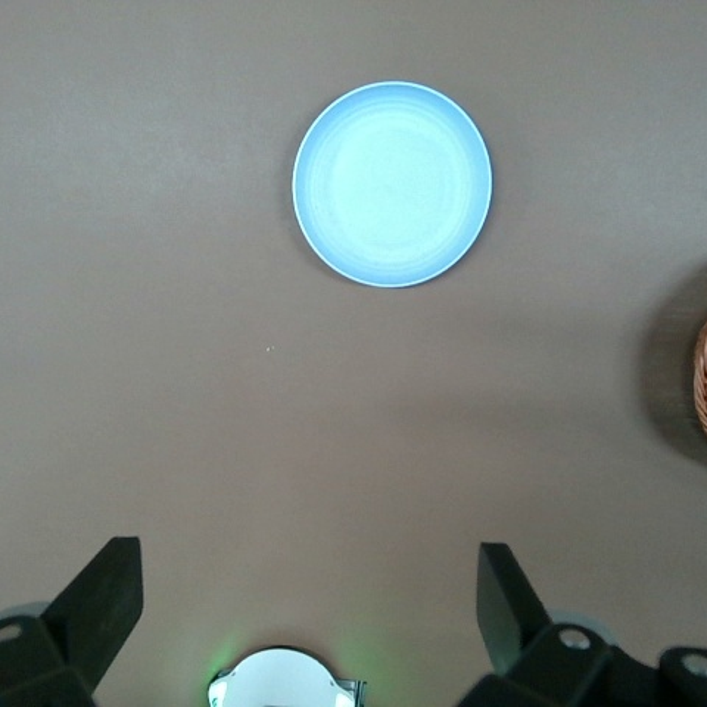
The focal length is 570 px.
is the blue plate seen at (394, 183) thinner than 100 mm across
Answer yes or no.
no
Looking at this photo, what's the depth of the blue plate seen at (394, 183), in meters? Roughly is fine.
about 0.58 m
